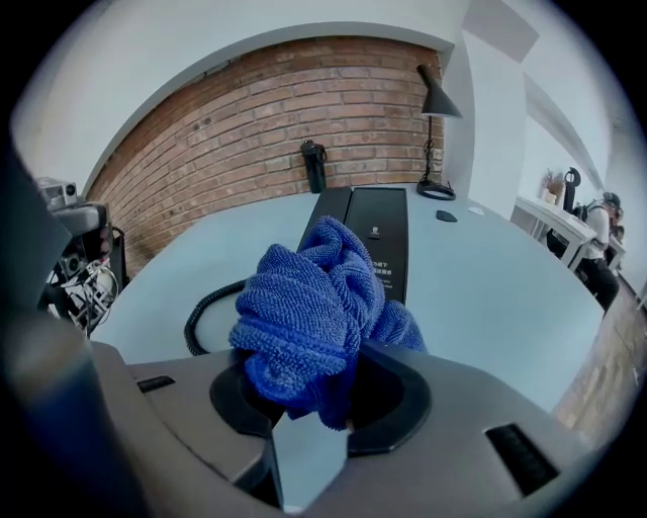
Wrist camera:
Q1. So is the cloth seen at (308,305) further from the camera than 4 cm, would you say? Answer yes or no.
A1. yes

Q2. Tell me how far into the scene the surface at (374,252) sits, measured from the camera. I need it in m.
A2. I'd estimate 0.147 m.

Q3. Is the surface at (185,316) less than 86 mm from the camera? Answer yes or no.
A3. no

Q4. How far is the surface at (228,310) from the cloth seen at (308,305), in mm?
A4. Around 173 mm, point to point.

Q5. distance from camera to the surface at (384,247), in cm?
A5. About 14.6 cm from the camera.

